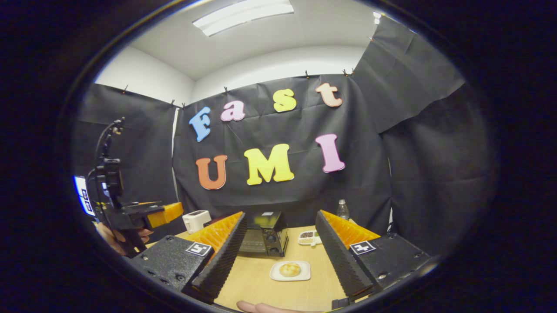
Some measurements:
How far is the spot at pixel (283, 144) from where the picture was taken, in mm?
1022 mm
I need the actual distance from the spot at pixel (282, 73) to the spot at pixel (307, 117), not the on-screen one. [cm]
81.1 cm
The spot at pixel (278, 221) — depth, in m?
0.547 m
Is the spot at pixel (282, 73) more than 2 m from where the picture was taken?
no
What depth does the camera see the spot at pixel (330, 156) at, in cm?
93.9 cm
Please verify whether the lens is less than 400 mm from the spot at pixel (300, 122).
no
